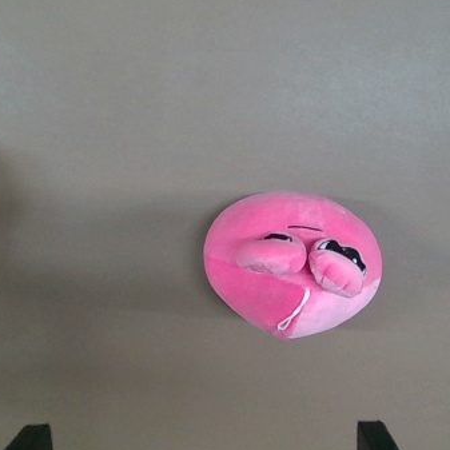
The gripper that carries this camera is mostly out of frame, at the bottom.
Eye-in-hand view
[request] For the next grasp on the toy at column 293, row 263, shift left or shift right?
[reply] right
[request] Is the toy at column 293, row 263 beyond where the jaws end up after a 5.8in advance along their pointing direction? Reply YES or NO.
[reply] YES
[request] From what the wrist cam shows, up or down to be dead-on the toy at column 293, row 263?
[reply] up
